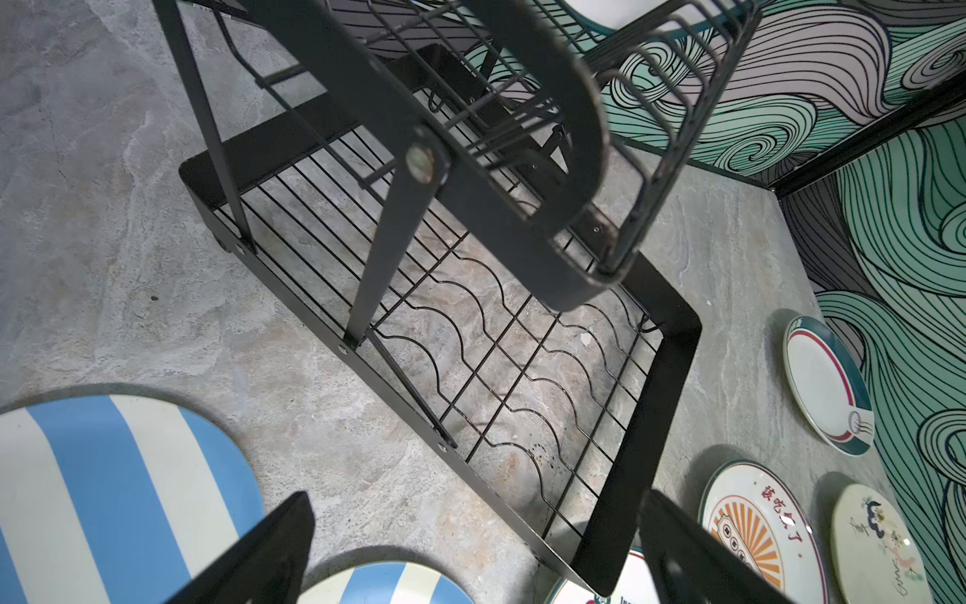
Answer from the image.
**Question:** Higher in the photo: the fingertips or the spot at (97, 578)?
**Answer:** The fingertips.

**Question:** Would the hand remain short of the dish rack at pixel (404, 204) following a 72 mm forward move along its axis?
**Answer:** No.

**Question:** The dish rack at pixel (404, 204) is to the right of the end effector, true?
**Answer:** No.

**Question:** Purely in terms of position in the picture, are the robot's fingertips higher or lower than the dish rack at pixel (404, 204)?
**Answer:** Lower.

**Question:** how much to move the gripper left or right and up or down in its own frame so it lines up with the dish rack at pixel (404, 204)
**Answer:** Left: 20 mm; up: 69 mm.

